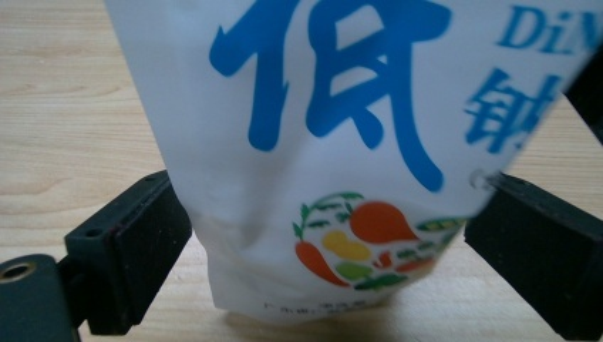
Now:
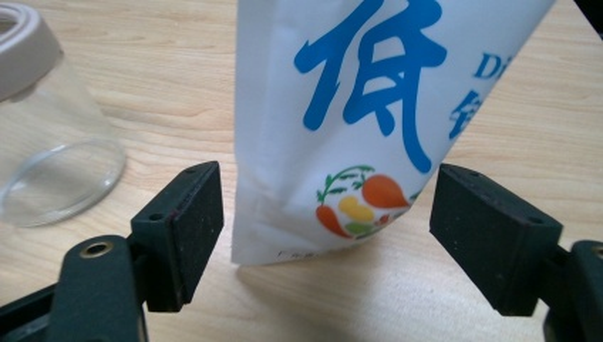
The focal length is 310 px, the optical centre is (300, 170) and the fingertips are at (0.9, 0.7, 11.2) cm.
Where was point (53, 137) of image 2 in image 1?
out of view
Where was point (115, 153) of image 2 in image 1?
out of view
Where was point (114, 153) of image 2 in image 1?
out of view
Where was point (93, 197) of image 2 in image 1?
out of view
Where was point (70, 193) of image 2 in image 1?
out of view
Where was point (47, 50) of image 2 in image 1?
out of view
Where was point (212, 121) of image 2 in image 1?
[66, 197]
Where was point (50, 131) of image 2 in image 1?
out of view
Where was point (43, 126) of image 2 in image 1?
out of view
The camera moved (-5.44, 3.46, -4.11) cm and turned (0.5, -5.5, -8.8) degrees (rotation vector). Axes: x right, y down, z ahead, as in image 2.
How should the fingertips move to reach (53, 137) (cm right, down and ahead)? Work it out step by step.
In image 1: out of view, so can't triangulate
Depth by eye ≈ 15.3 cm
Right of the camera ≈ -12.4 cm
Down from the camera ≈ -1.7 cm
From the fingertips = (right, down, depth) − fingertips = (-12.4, -1.7, 15.3) − (0.9, 0.7, 11.2) = (-13.3, -2.4, 4.1) cm
If I closed now, would that point be between the fingertips? no
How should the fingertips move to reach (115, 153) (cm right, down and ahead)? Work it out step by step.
In image 1: out of view, so can't triangulate
Depth by eye ≈ 19.5 cm
Right of the camera = (x − centre x) × depth ÷ focal length = (115 − 300) × 19.5 ÷ 310 = -11.6 cm
Down from the camera = (y − centre y) × depth ÷ focal length = (153 − 170) × 19.5 ÷ 310 = -1.1 cm
From the fingertips = (right, down, depth) − fingertips = (-11.6, -1.1, 19.5) − (0.9, 0.7, 11.2) = (-12.5, -1.8, 8.3) cm
If I closed now, would that point be between the fingertips? no
